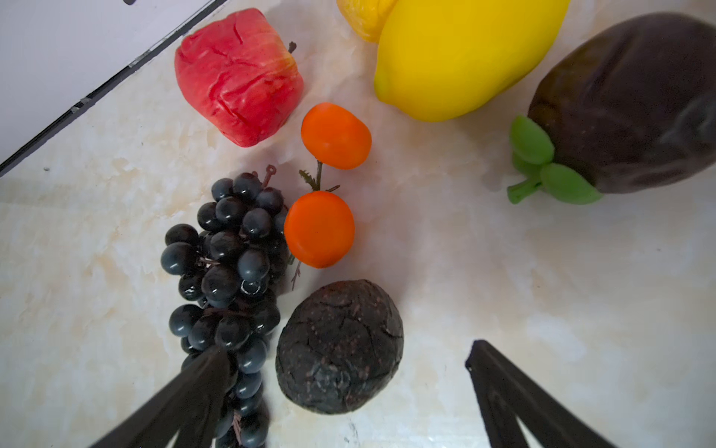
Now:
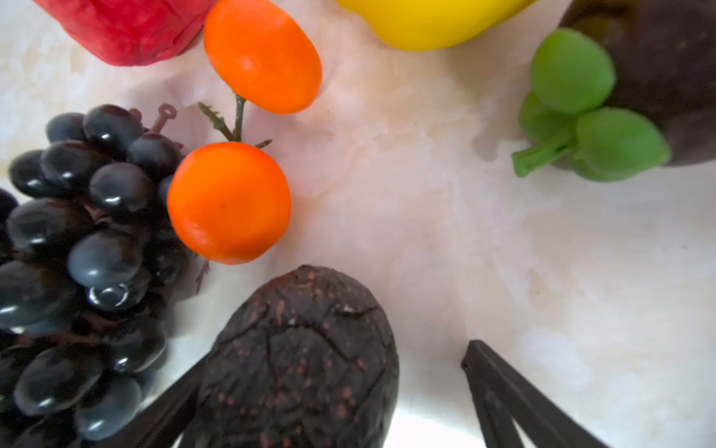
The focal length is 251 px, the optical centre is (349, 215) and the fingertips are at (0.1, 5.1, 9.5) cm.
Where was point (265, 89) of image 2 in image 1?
[336, 156]
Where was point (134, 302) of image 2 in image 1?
[262, 292]
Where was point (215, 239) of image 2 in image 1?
[311, 252]
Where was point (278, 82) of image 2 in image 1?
[344, 152]
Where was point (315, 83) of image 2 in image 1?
[367, 148]
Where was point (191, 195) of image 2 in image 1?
[297, 226]
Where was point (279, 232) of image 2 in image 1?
[348, 247]
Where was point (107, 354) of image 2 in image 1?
[252, 322]
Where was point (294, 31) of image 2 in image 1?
[354, 122]
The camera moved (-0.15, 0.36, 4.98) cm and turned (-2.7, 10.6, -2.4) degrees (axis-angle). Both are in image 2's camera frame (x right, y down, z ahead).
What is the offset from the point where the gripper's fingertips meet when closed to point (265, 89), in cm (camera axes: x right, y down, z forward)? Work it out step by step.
In image 1: (336, 156)
Lens distortion: small
With the camera's turn undone = (336, 156) rotated by (2.7, -10.6, 2.4) degrees = (291, 140)
Shift in y = 140 - 89 = 51 px
Pixels from centre = 140 - 215 = -75 px
Depth = (focal length × move down - pixels from centre × move ahead) / shift = (251 × 0.36 - (-75) × 4.98) / 51 = (90.36 - (-373.5)) / 51 = 463.86 / 51 = 9.1 cm
Right of the camera ≈ -3.0 cm
Down from the camera ≈ -4.3 cm
Offset = (right, down, depth) - fingertips = (-3.0, -4.3, 9.1) - (0.1, 5.1, 9.5) = (-3.1, -9.4, -0.4) cm
Would the fingertips close on that exact spot? no
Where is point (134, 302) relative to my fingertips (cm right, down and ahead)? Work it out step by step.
In image 1: (262, 292)
Lens distortion: small
With the camera's turn undone = (262, 292) rotated by (2.7, -10.6, 2.4) degrees = (204, 280)
Shift in x = 204 - 134 = 70 px
Pixels from centre = 204 - 349 = -145 px
Depth = (focal length × move right - pixels from centre × move ahead) / shift = (251 × (-0.15) - (-145) × 4.98) / 70 = (-37.65 - (-722.1)) / 70 = 684.45 / 70 = 9.8 cm
Right of the camera ≈ -8.4 cm
Down from the camera ≈ 3.2 cm
Offset = (right, down, depth) - fingertips = (-8.4, 3.2, 9.8) - (0.1, 5.1, 9.5) = (-8.5, -1.9, 0.3) cm
Would the fingertips close on that exact spot? no
